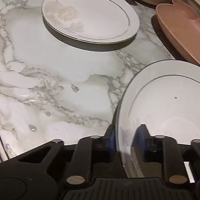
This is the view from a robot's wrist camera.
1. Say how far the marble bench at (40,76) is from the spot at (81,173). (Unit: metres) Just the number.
0.145
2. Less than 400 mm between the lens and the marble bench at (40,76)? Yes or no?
Yes
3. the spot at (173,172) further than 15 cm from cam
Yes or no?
No
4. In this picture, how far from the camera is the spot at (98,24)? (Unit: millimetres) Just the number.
250
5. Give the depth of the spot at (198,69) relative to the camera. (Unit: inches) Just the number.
8.2
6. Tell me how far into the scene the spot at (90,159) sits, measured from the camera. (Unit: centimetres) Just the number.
8.0
